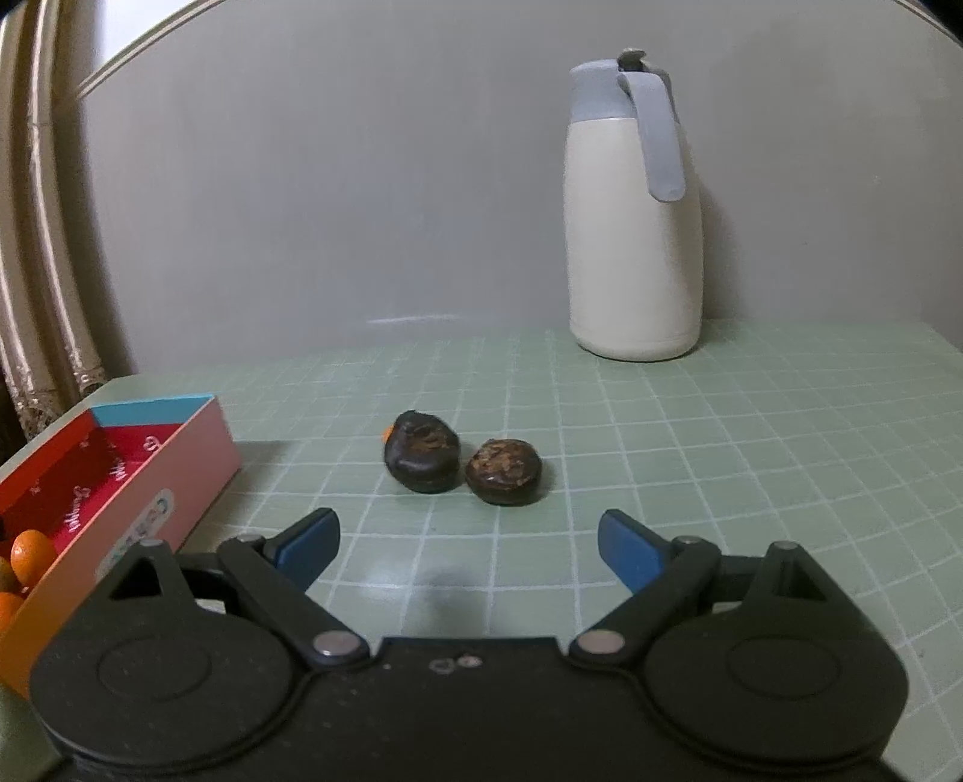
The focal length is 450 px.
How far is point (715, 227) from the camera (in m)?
0.413
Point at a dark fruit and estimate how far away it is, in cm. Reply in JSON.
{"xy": [503, 471], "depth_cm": 22.6}
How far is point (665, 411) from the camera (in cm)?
29.4
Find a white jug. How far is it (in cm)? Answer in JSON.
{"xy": [633, 218], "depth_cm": 31.0}
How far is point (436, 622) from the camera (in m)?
0.171
